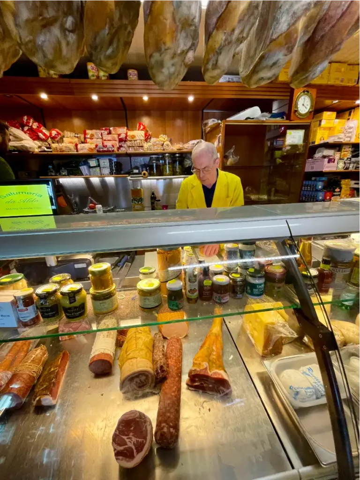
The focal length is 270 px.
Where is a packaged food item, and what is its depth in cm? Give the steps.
Position in the image: (26, 307)
Opposite edges: (22, 288), (30, 325)
Apparent span = sqrt((30 - 22)**2 + (325 - 288)**2) = 38 px
Real span ~ 9.5 cm
Distance from the camera = focal length * real span / apparent span = 270 * 9.5 / 38 = 67.5 cm
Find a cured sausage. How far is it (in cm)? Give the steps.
Position in the image: (170, 397)
Opposite edges: (165, 447), (176, 337)
Apparent span = sqrt((176 - 165)**2 + (447 - 337)**2) = 111 px
Real span ~ 32.4 cm
Distance from the camera = focal length * real span / apparent span = 270 * 32.4 / 111 = 78.8 cm
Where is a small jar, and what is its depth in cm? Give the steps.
Position in the image: (48, 302)
Opposite edges: (45, 285), (54, 321)
Apparent span = sqrt((54 - 45)**2 + (321 - 285)**2) = 37 px
Real span ~ 9.7 cm
Distance from the camera = focal length * real span / apparent span = 270 * 9.7 / 37 = 70.8 cm
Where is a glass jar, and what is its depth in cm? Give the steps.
Position in the image: (74, 302)
Opposite edges: (71, 283), (77, 321)
Apparent span = sqrt((77 - 71)**2 + (321 - 283)**2) = 38 px
Real span ~ 10.1 cm
Distance from the camera = focal length * real span / apparent span = 270 * 10.1 / 38 = 71.8 cm
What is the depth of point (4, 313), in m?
0.673
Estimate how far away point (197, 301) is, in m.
0.766
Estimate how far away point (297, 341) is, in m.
1.004
